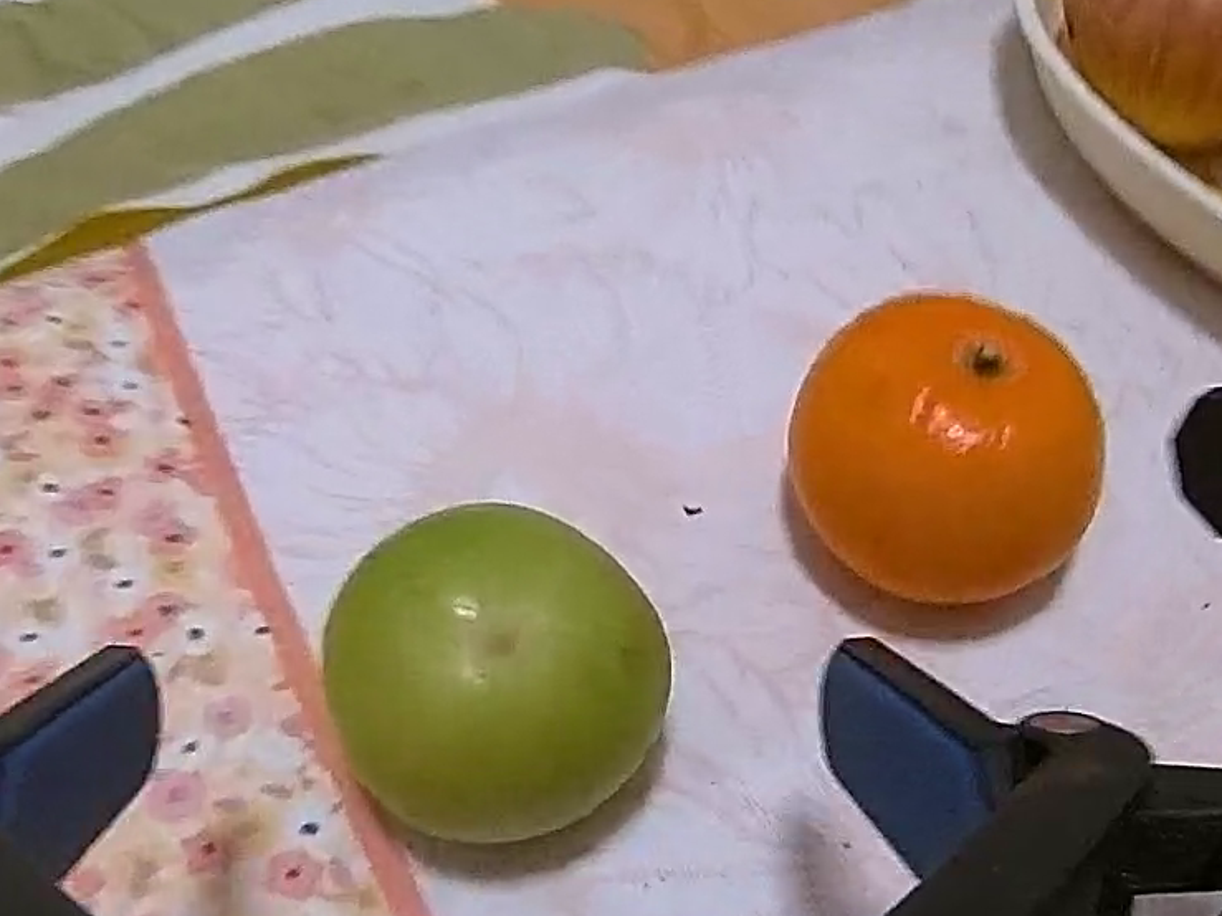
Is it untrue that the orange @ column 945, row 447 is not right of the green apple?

Yes.

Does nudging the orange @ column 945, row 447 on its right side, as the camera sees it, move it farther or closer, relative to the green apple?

Closer.

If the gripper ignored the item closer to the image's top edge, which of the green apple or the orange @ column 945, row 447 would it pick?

The green apple.

